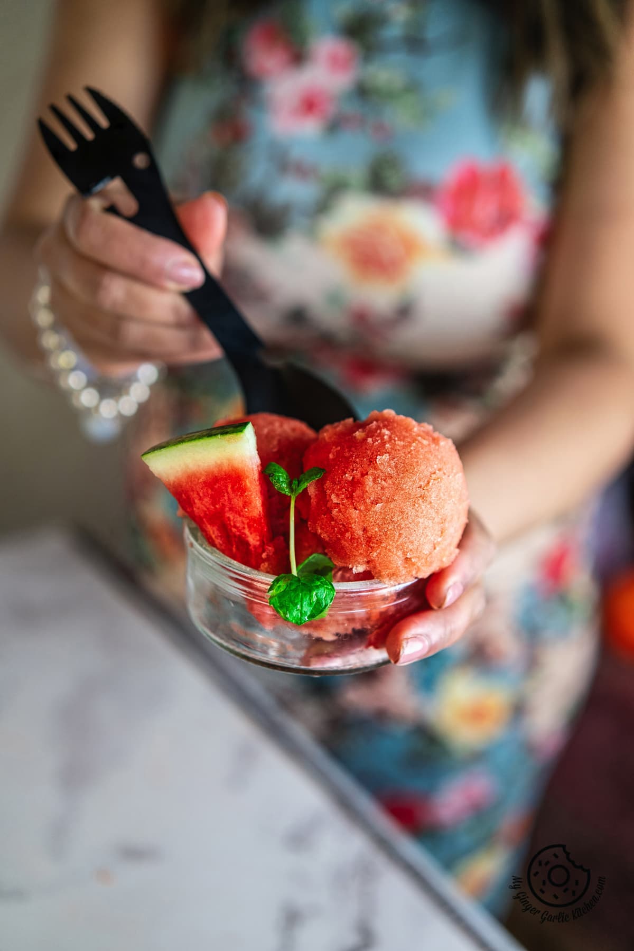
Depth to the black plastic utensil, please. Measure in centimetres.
48.5 cm.
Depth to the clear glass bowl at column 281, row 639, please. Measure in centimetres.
40.6 cm.
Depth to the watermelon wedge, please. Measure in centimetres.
39.9 cm.
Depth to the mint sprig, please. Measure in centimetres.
38.7 cm.
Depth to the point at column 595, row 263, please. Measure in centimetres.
70.2 cm.
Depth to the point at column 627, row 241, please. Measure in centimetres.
69.3 cm.
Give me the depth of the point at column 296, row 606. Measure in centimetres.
36.4 cm.
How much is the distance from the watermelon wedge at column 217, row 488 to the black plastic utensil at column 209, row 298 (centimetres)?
12.1 cm.
